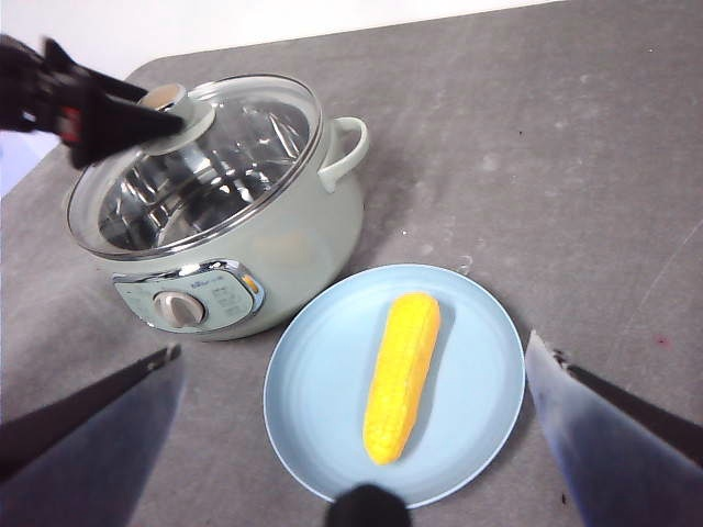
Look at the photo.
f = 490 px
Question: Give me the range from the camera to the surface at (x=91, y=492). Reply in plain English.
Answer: The surface at (x=91, y=492) appears at a camera distance of 9.0 cm.

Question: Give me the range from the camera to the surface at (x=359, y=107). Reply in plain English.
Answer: The surface at (x=359, y=107) appears at a camera distance of 67.0 cm.

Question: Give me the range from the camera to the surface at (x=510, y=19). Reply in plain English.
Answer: The surface at (x=510, y=19) appears at a camera distance of 70.4 cm.

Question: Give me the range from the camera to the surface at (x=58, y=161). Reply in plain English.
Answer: The surface at (x=58, y=161) appears at a camera distance of 83.2 cm.

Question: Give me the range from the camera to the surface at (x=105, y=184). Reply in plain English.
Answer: The surface at (x=105, y=184) appears at a camera distance of 47.7 cm.

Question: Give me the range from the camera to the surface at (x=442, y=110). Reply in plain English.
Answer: The surface at (x=442, y=110) appears at a camera distance of 61.2 cm.

